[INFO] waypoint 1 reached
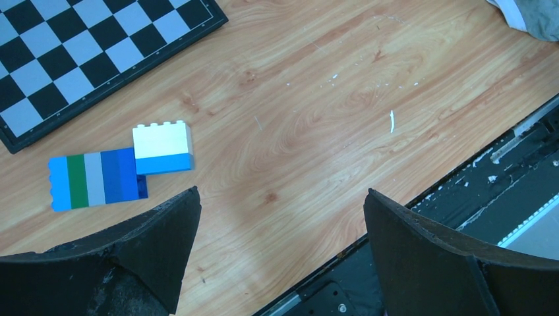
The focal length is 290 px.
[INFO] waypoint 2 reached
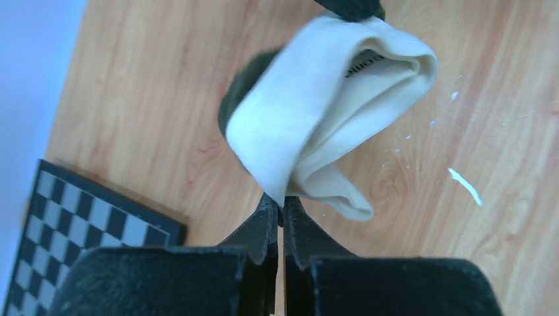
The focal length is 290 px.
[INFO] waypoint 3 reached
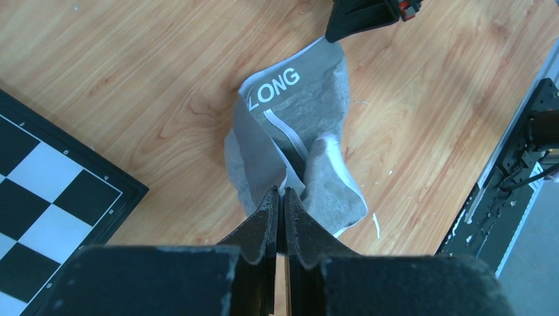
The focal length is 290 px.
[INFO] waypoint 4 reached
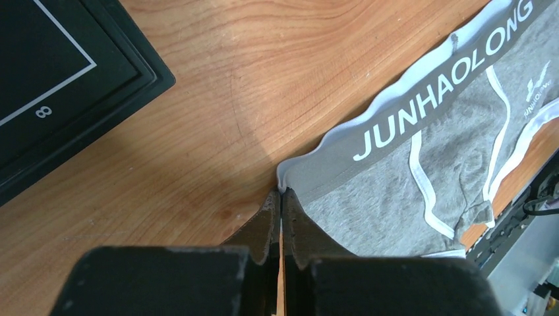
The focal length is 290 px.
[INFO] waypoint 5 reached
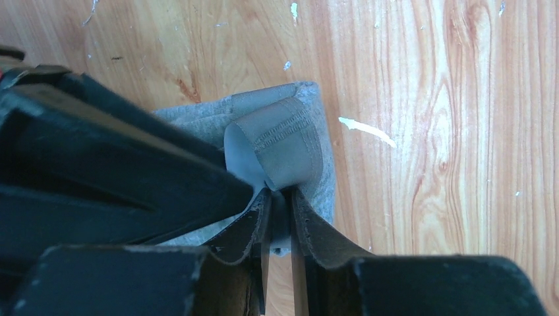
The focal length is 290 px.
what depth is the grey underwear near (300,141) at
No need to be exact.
approximately 13 cm
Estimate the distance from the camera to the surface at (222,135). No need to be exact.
approximately 15 cm
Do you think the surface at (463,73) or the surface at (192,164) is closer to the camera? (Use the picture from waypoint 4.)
the surface at (192,164)
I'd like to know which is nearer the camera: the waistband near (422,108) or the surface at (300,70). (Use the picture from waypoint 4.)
the surface at (300,70)
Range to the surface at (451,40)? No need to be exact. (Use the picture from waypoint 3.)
approximately 42 cm
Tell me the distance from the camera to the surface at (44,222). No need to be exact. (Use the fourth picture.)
approximately 10 cm
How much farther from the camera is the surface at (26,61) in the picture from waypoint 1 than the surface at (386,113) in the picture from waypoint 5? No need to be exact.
20 cm
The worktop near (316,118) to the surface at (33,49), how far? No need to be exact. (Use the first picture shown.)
approximately 37 cm
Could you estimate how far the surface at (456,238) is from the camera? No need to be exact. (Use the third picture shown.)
approximately 42 cm
